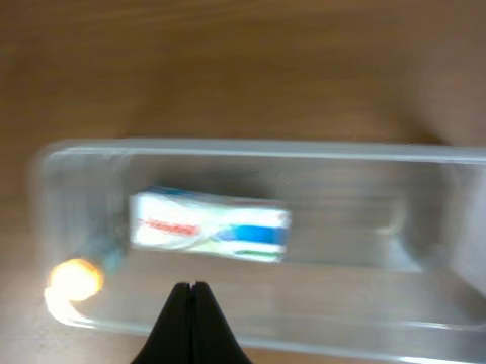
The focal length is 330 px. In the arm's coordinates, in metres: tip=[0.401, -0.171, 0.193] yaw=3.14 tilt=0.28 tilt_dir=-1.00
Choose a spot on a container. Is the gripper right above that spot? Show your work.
Container: at (391, 284)
Spot straight below the gripper: (229, 172)
Gap right in the image ≈ 0.148 m
Gap up in the image ≈ -0.098 m
Image right, in the arm's axes = (cos(yaw), sin(yaw)) = (cos(3.14), sin(3.14)) = (-1.000, 0.002)
Image up, in the arm's axes = (-sin(yaw), cos(yaw)) = (-0.002, -1.000)
Move = gap right × image right + gap up × image up = 0.148 × (-1.000, 0.002) + (-0.098) × (-0.002, -1.000) = (-0.148, 0.098) m
Target = tip + move = (0.401, -0.171) + (-0.148, 0.098) = (0.253, -0.073) m
Length of the move = √((-0.148)² + 0.098²) = 0.178 m
Lined up (within 0.02 m)? 0.178 ≥ 0.02, so no
